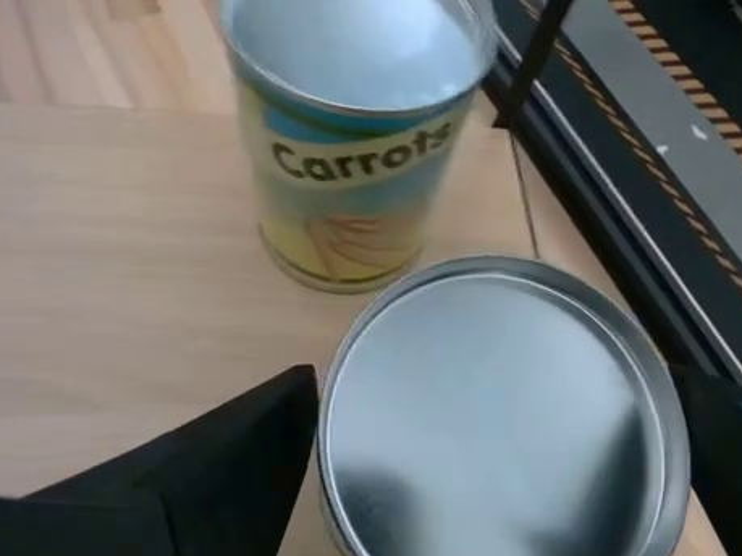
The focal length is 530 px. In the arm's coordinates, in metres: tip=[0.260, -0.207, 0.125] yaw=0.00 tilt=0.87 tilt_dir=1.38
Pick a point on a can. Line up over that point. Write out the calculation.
Can: at (505, 454)
Going straight down, the gripper lands at: (499, 383)
Error right in the image ~ -0.002 m
Error up in the image ~ -0.016 m
Image right, in the arm's axes = (cos(yaw), sin(yaw)) = (cos(0.00), sin(0.00)) = (1.000, 0.000)
Image up, in the arm's axes = (-sin(yaw), cos(yaw)) = (0.000, 1.000)
Move = error right * image right + error up * image up = -0.002 * (1.000, 0.000) + (-0.016) * (0.000, 1.000) = (-0.002, -0.016) m
Goal = tip + move = (0.260, -0.207) + (-0.002, -0.016) = (0.258, -0.223) m
Length of the move = sqrt((-0.002)**2 + (-0.016)**2) = 0.016 m
Lined up before moving (within 0.02 m)? 0.016 < 0.02, so yes
